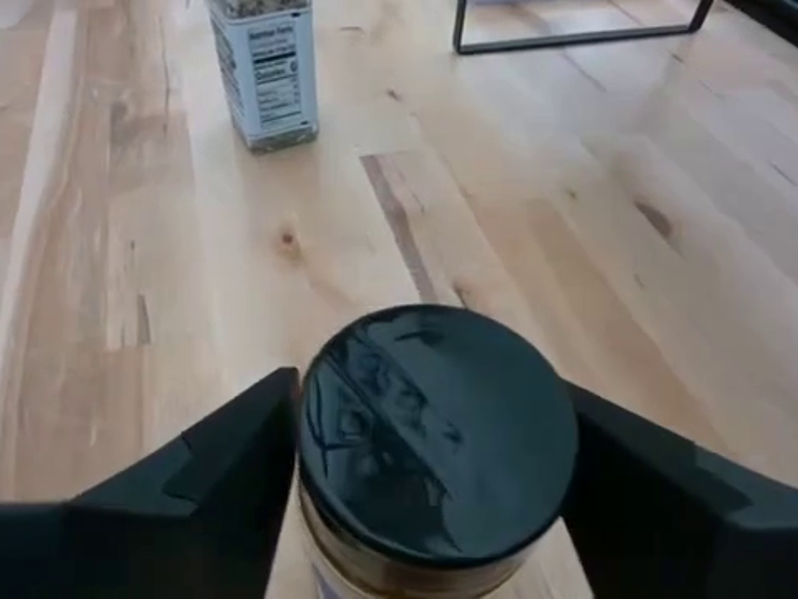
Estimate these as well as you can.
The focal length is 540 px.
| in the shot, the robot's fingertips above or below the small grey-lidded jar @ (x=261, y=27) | Below. |
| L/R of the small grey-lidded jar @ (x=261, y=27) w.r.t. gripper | Left. |
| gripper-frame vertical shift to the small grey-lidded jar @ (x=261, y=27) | 3.5 inches up. |
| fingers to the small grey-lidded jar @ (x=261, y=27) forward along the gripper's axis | 7.2 inches. |
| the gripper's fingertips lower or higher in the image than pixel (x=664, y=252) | Lower. |
